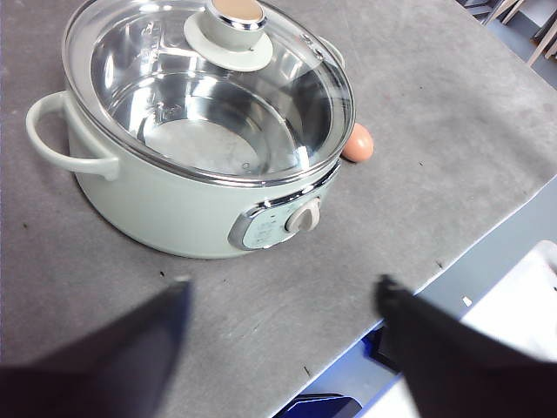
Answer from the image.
[request] Which horizontal direction does the knob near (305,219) take toward the lid in this image, right or left?
[reply] Left
[request] Against the knob, is the lid down or up in the picture?
[reply] Up
[request] Pretend the robot grabs the egg and brings it to the pot near (207,111). Does the gripper carry it left or right in the frame?
[reply] Left
